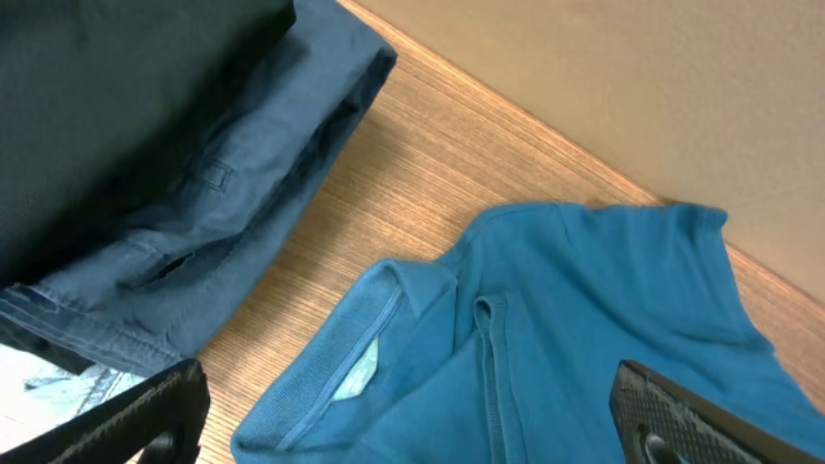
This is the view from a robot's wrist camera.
the depth at the blue fabric at 133,307?

about 20.5 cm

Q: lateral offset of the blue fabric at 133,307 from the end effector's fingertips.

13.7 cm left

